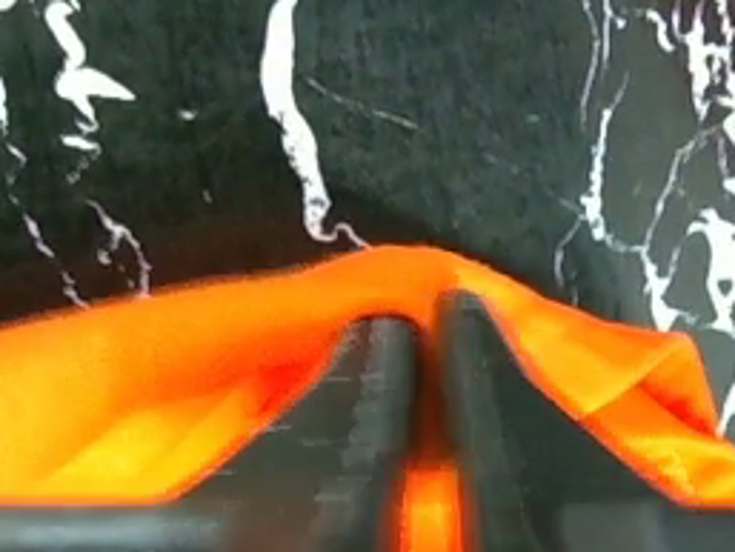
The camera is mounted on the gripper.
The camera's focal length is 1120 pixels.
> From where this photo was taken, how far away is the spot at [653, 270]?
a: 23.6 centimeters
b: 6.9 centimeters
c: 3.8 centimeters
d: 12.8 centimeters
a
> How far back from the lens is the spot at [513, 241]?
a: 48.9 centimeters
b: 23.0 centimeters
b
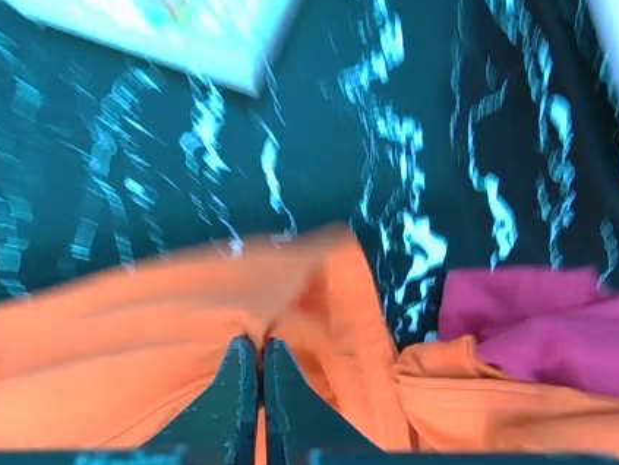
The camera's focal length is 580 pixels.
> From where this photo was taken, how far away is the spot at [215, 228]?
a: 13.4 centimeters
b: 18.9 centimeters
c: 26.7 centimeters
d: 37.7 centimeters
d
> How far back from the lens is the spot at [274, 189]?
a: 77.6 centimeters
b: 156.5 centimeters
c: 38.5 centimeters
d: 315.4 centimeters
c
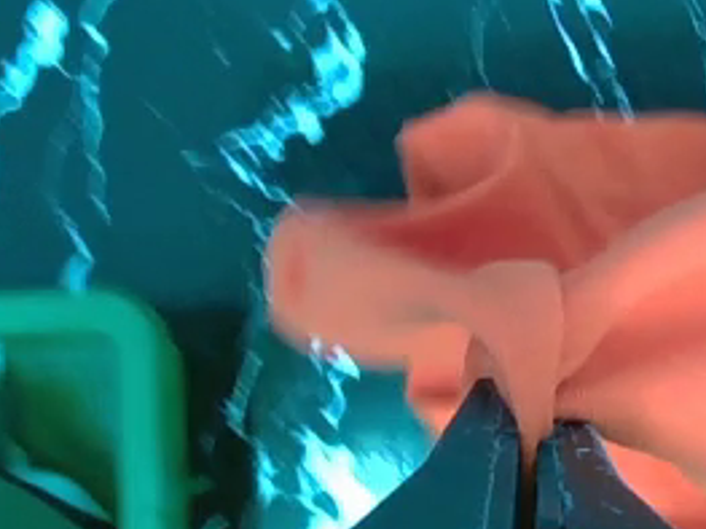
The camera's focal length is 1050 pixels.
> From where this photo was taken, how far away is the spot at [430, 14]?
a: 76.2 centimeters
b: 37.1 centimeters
b
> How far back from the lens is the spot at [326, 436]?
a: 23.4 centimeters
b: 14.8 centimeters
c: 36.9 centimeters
c
